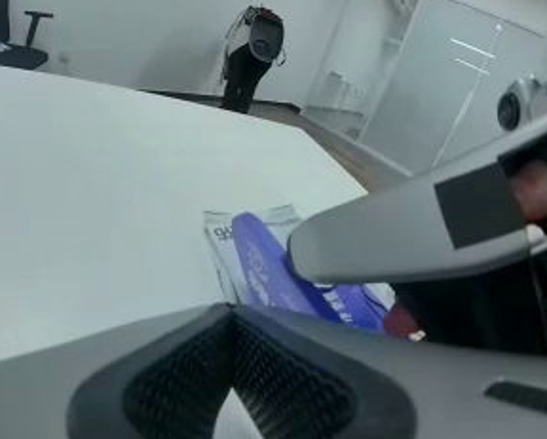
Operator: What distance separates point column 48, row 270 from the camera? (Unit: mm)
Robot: Estimated at 159 mm.
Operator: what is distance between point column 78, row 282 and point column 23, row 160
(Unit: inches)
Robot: Approximately 6.4 in.
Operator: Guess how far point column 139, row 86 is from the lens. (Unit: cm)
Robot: That's 246.0 cm.
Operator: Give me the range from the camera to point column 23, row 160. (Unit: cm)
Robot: Around 21.6 cm.
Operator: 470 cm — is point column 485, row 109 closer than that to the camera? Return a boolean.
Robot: true
